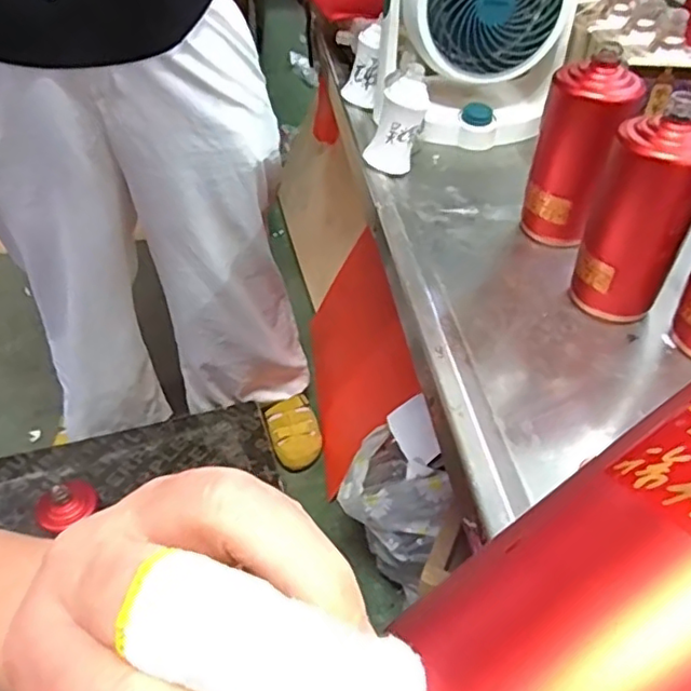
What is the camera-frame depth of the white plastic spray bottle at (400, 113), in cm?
76.0
